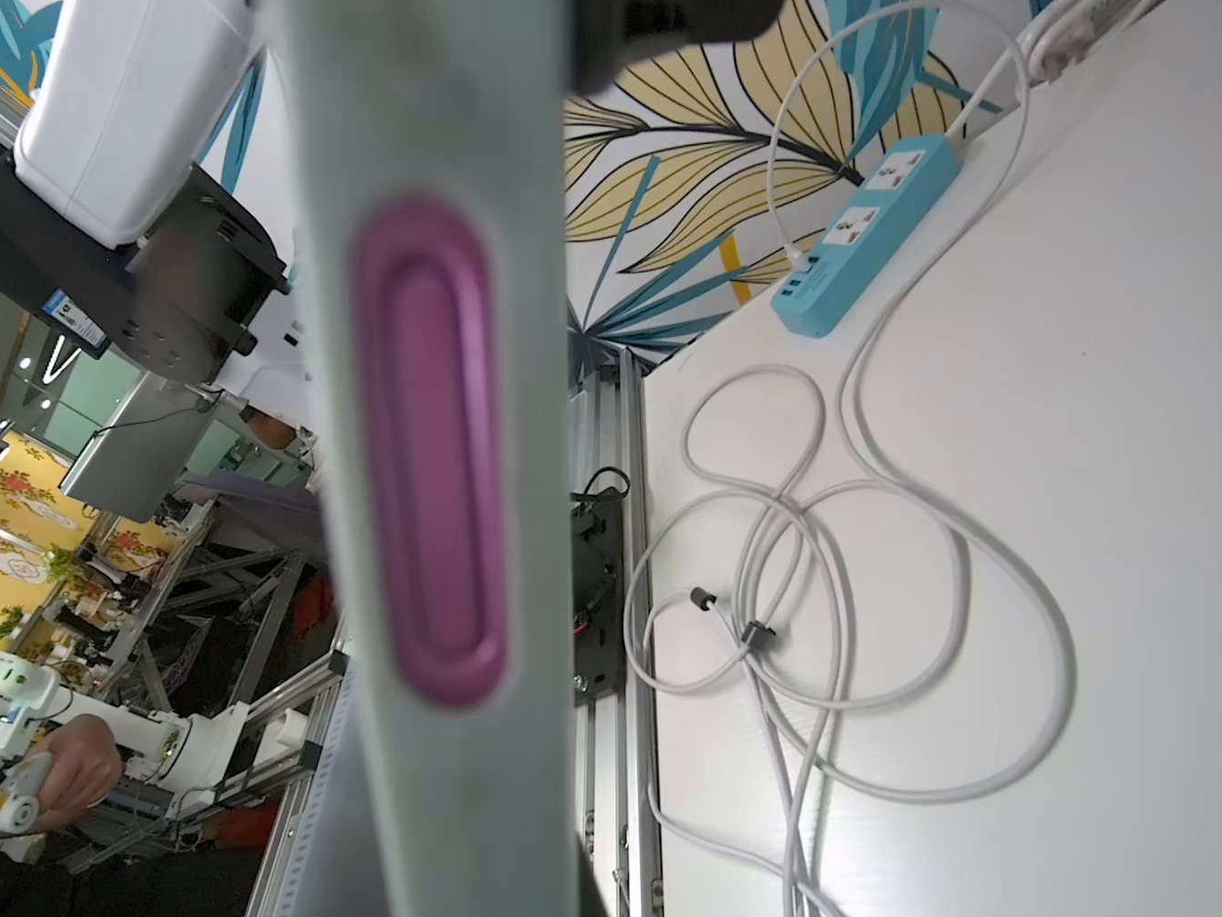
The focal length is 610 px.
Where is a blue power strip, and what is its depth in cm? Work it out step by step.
Position in the image: (896, 195)
Edge pixels: (841, 212), (893, 254)
Apparent span = √((893 - 841)² + (254 - 212)²) = 67 px
Real span ≈ 5.2 cm
Distance = focal length × real span / apparent span = 610 × 5.2 / 67 = 47.3 cm
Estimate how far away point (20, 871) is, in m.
0.905
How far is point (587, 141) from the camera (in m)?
0.578
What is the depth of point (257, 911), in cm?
71.6
